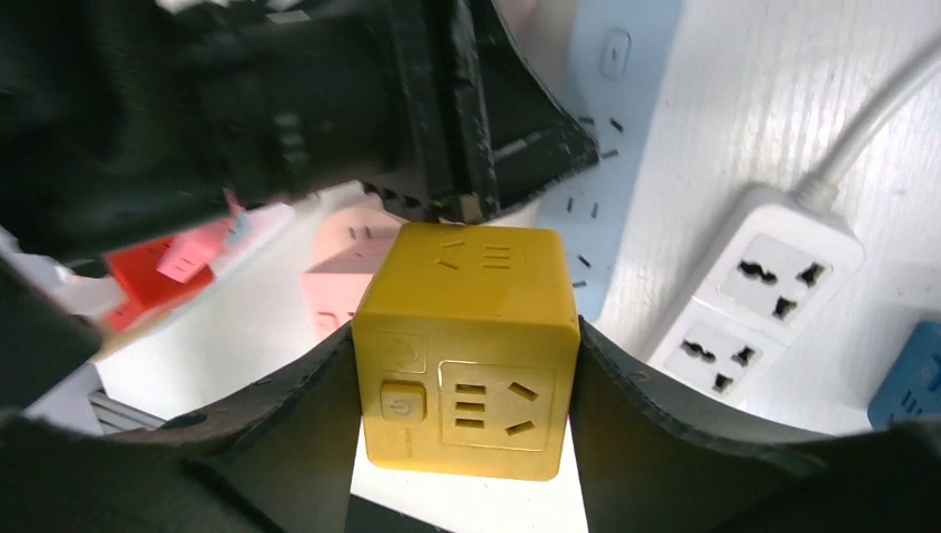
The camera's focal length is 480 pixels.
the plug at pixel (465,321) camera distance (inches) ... 5
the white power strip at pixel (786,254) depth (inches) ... 8
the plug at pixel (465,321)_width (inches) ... 2
